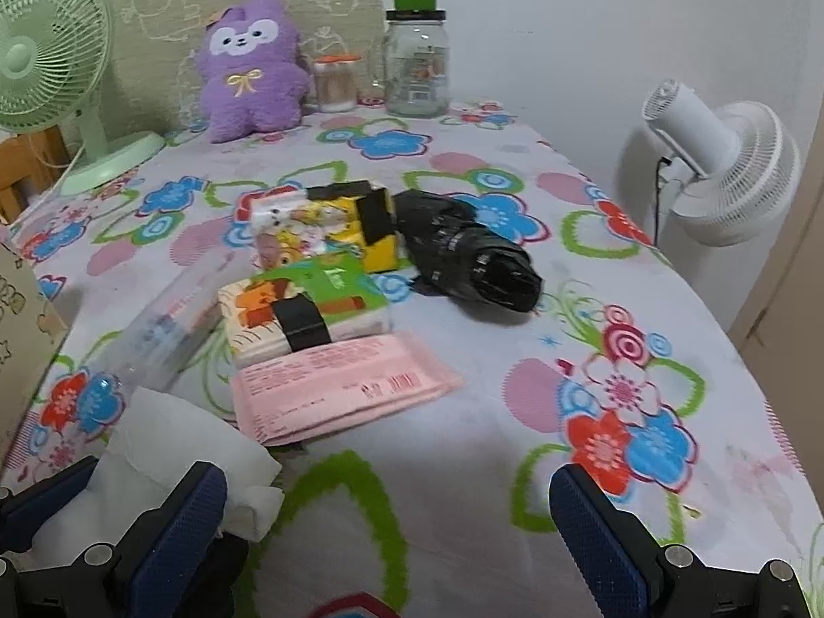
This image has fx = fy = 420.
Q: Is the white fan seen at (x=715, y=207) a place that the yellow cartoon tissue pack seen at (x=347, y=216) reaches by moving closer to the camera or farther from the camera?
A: farther
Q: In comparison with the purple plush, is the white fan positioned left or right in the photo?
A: right
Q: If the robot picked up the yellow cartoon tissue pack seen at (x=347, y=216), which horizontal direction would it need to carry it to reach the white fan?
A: right
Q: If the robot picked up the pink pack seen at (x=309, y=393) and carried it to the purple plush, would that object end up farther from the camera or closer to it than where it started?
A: farther
